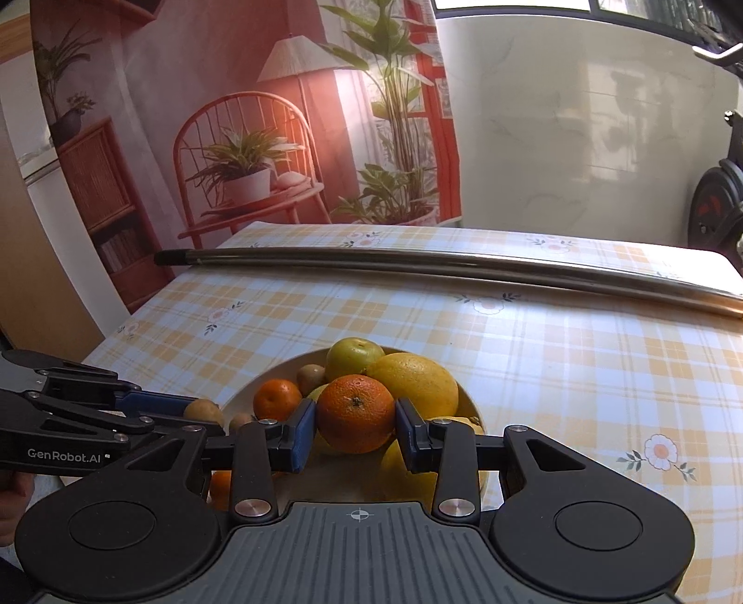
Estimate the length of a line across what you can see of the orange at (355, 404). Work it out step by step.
Physical span ≈ 3.3 cm
Endpoints: (355, 374), (355, 454)
Span in pixels = 454 - 374 = 80 px
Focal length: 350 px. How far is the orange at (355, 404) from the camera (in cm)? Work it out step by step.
Distance from the camera = focal length · physical span / span in pixels = 350 · 3.3 / 80 = 14.4 cm
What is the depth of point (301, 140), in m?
0.894
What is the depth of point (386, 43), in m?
0.794
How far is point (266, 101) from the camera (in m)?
0.796
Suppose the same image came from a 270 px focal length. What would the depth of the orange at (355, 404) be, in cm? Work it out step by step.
Distance from the camera = focal length · physical span / span in pixels = 270 · 3.3 / 80 = 11.1 cm
